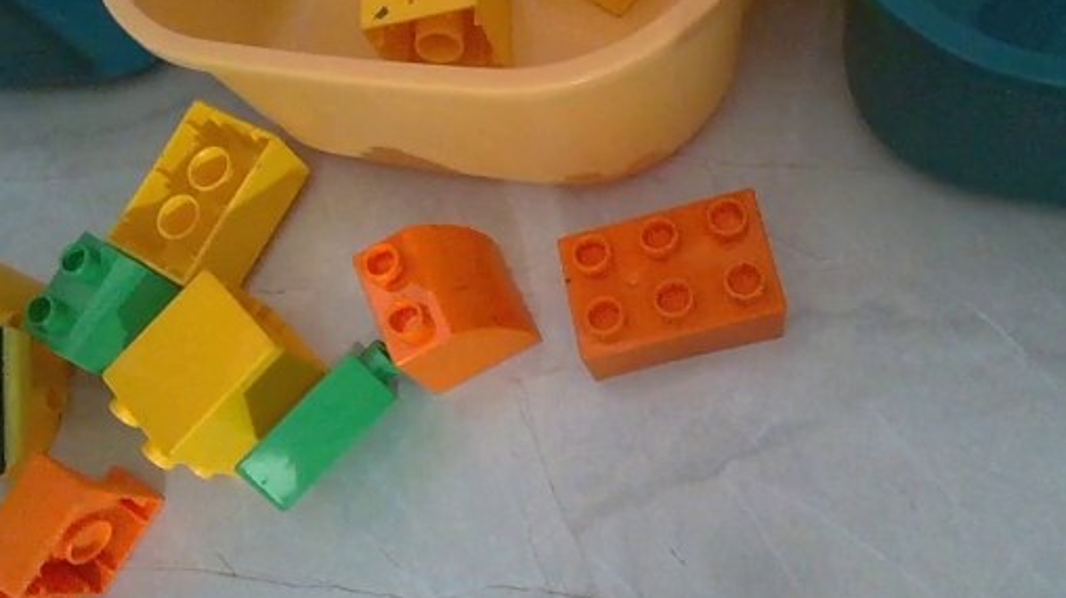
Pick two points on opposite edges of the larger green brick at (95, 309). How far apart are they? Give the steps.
Physical size: about 3.1 cm
Opposite edges: (64, 357), (130, 258)
Apparent size = sqrt((130 - 64)^2 + (357 - 258)^2) = 119 px
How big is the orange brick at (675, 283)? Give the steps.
Physical size: about 4.7 cm
Opposite edges: (571, 308), (773, 260)
Apparent size = sqrt((773 - 571)^2 + (308 - 260)^2) = 208 px
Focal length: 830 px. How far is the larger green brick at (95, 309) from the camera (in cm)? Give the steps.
Depth = focal length * physical size / apparent size = 830 * 3.1 / 119 = 21.6 cm
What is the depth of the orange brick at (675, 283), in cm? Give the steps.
Depth = focal length * physical size / apparent size = 830 * 4.7 / 208 = 18.8 cm
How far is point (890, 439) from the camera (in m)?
0.189
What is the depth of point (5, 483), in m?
0.239
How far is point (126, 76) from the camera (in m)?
0.271
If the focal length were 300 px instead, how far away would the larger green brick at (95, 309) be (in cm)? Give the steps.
Depth = focal length * physical size / apparent size = 300 * 3.1 / 119 = 7.8 cm
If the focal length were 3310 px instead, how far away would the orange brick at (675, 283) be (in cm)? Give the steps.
Depth = focal length * physical size / apparent size = 3310 * 4.7 / 208 = 74.8 cm
